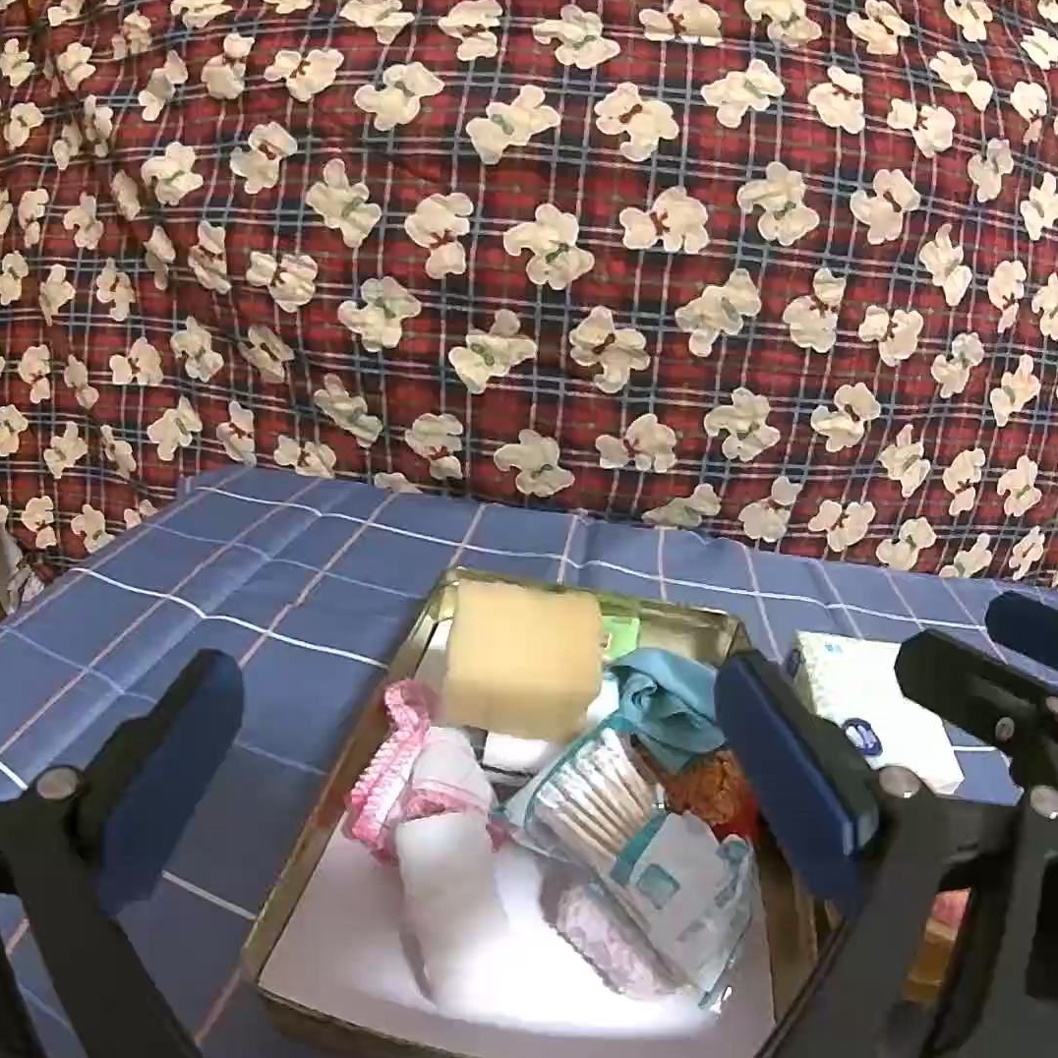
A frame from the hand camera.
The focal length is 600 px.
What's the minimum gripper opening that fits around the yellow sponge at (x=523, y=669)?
Around 62 millimetres.
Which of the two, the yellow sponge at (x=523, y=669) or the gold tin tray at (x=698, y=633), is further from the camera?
The gold tin tray.
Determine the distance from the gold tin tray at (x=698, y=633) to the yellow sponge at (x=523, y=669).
Around 184 millimetres.
